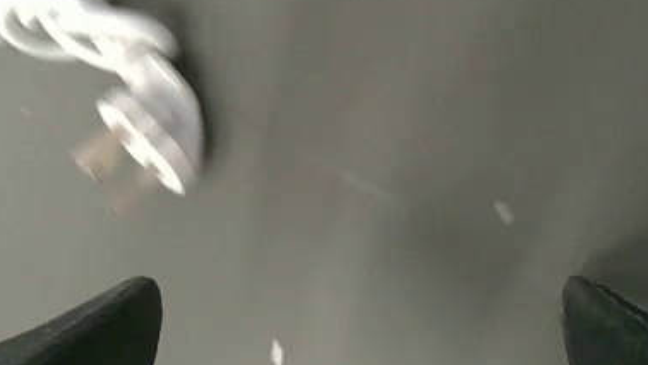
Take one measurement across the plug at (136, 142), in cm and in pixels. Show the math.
Physical span ≈ 3.8 cm
Opposite edges: (92, 177), (196, 97)
Apparent span = √((196 - 92)² + (177 - 97)²) = 131 px
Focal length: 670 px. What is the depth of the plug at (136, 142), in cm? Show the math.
Depth = focal length · physical span / apparent span = 670 · 3.8 / 131 = 19.4 cm
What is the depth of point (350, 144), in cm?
18.1
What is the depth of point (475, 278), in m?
0.168
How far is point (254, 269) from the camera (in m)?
0.208
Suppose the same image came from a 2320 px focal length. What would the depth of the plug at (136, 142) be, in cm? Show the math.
Depth = focal length · physical span / apparent span = 2320 · 3.8 / 131 = 67.3 cm
